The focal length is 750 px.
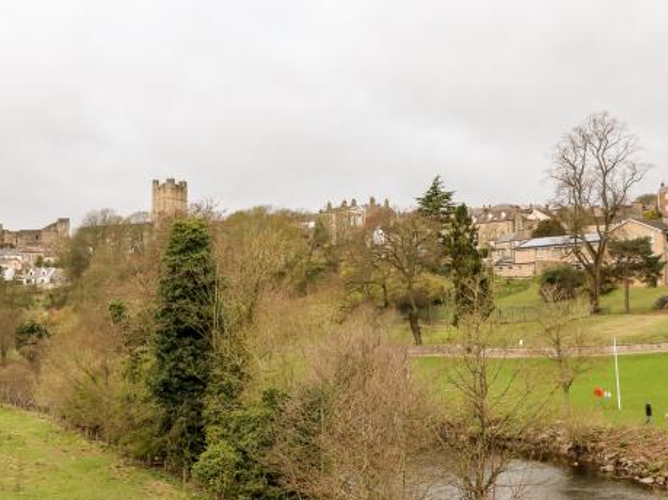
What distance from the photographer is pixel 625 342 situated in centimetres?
4474

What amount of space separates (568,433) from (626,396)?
5867mm

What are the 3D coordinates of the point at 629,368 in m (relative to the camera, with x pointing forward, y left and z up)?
(40.78, -15.24, -6.15)

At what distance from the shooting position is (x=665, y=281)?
74924mm

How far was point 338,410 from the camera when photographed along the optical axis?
1732 cm

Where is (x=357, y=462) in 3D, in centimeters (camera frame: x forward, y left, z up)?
(1447, -43, -405)

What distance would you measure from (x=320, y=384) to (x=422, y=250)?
1398 inches

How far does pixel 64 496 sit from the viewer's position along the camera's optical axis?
70.7 feet

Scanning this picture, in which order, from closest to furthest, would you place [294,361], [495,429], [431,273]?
[495,429], [294,361], [431,273]

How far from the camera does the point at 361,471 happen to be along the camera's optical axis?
14.1 meters

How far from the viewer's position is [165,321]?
2502 centimetres

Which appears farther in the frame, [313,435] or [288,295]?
[288,295]

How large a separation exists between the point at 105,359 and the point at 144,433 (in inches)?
156

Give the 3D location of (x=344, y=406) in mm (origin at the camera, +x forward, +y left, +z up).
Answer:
(17043, -211, -3506)

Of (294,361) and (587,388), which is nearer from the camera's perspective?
(294,361)

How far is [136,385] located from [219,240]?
993 centimetres

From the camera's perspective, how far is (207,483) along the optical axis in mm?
21501

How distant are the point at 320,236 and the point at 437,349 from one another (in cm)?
2750

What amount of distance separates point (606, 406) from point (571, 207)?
88.4 feet

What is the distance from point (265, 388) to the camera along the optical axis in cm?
2186

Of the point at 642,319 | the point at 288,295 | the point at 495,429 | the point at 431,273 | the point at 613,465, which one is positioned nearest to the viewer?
the point at 495,429

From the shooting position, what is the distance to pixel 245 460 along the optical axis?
20.5 metres

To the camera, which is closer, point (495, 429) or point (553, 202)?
point (495, 429)
